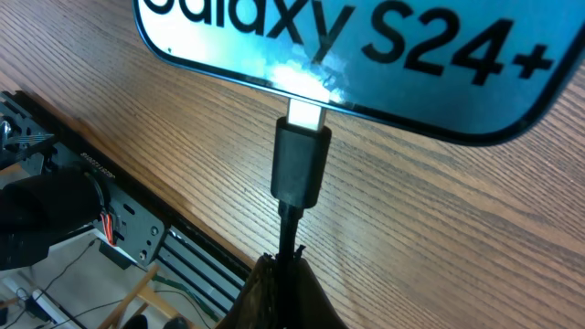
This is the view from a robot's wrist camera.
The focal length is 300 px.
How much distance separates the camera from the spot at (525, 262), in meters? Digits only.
0.224
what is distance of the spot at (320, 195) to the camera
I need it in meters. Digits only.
0.262
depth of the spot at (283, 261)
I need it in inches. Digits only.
3.4
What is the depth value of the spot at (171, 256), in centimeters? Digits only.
31.9
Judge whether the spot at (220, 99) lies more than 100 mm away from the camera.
Yes.
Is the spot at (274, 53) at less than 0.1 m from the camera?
Yes.
